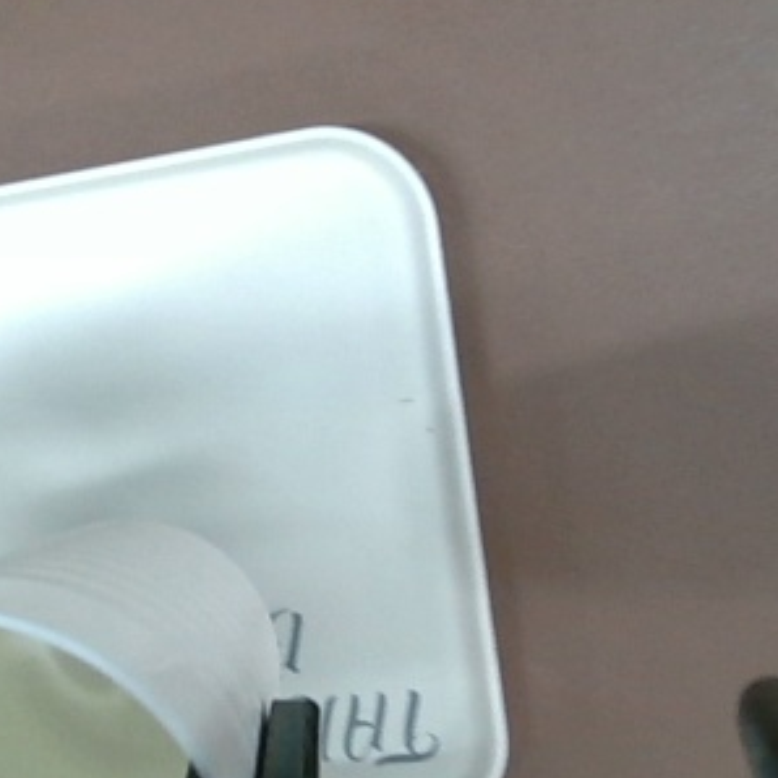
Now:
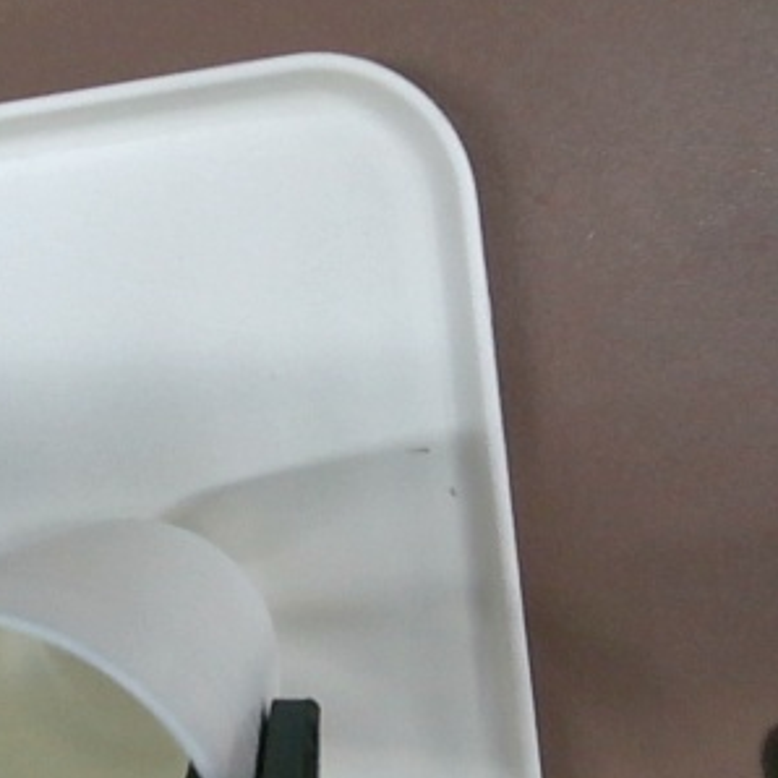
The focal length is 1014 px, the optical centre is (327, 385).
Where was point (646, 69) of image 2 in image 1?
[561, 127]
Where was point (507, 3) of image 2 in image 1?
[461, 82]
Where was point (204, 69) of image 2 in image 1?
[246, 133]
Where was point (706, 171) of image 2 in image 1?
[605, 201]
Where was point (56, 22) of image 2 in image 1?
[141, 101]
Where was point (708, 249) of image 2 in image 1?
[608, 257]
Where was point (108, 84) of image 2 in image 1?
[179, 146]
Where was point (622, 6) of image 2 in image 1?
[543, 82]
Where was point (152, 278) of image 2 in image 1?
[214, 284]
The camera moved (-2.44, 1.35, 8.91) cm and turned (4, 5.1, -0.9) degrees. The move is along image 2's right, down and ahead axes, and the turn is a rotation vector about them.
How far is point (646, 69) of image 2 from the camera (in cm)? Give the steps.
Match in image 1: (561, 127)
Lens distortion: small
Without the rotation = (561, 127) rotated by (-4, -5.1, 0.9) degrees = (468, 208)
Disparity in x = 468 - 646 = -178 px
Pixels from centre = 468 - 327 = 141 px
Depth = (focal length · move right - pixels from centre · move ahead) / disparity = (1014 · (-2.44) - 141 · 8.91) / (-178) = (-2474.16 - 1256.31) / (-178) = -3730.47 / (-178) = 21.0 cm
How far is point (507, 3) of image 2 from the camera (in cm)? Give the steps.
Match in image 1: (461, 82)
Lens distortion: small
Without the rotation = (461, 82) rotated by (-4, -5.1, 0.9) degrees = (372, 161)
Disparity in y = 161 - 3 = 158 px
Pixels from centre = 161 - 385 = -224 px
Depth = (focal length · move down - pixels from centre · move ahead) / disparity = (1014 · 1.35 - (-224) · 8.91) / 158 = (1368.9 - (-1995.84)) / 158 = 3364.74 / 158 = 21.3 cm
